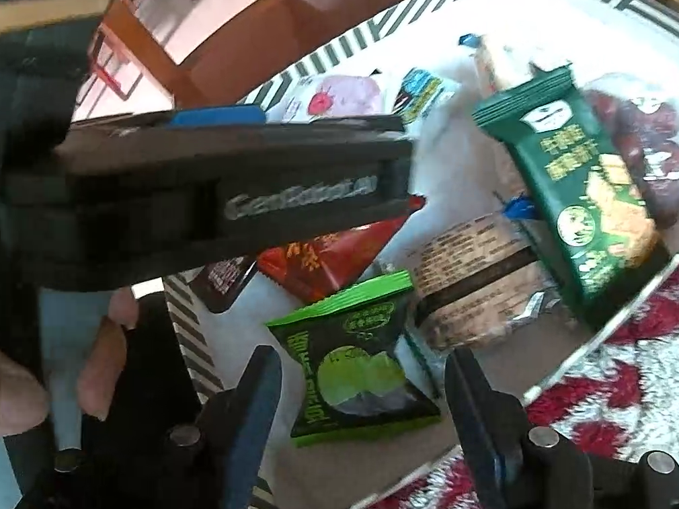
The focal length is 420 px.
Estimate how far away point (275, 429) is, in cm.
16.4
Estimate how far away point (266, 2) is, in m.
0.379
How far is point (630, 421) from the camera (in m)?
0.139
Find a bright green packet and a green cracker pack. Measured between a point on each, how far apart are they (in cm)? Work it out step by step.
Bright green packet: pixel (360, 395), depth ≈ 14.2 cm
Green cracker pack: pixel (600, 247), depth ≈ 13.0 cm
Offset across the image ≈ 10.0 cm
Depth offset = 14.2 − 13.0 = 1.2 cm
Total distance = √(offset across the image² + depth offset²) = √(10.0² + 1.2²) = 10.1 cm
